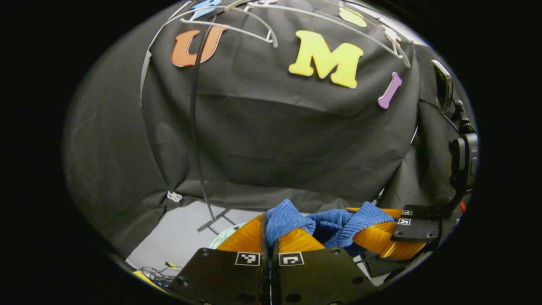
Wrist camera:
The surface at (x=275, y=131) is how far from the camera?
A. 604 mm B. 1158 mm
A
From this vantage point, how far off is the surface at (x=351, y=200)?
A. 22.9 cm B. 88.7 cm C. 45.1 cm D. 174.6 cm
B
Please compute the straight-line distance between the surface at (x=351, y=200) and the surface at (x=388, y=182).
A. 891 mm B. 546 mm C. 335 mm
C
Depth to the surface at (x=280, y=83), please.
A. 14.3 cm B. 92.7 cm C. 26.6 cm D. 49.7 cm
D
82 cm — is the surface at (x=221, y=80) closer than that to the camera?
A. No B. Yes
B
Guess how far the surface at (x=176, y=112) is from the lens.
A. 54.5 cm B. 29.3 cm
A
